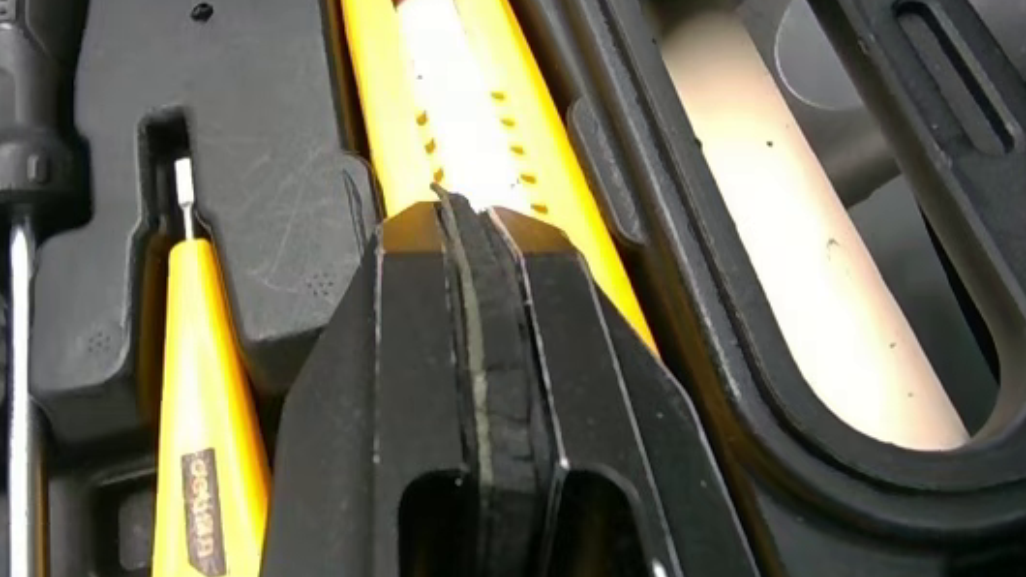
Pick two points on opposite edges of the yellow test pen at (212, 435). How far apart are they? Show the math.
Real span ≈ 1.3 cm
Edges: (160, 433), (262, 438)
Apparent span = √((262 - 160)² + (438 - 433)²) = 102 px
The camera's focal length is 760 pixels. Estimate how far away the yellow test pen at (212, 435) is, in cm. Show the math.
Distance from the camera = focal length × real span / apparent span = 760 × 1.3 / 102 = 9.7 cm
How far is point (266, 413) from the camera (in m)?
0.104
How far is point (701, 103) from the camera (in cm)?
12.9
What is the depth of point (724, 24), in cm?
13.4
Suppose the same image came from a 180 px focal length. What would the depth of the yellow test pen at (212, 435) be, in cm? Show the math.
Distance from the camera = focal length × real span / apparent span = 180 × 1.3 / 102 = 2.3 cm
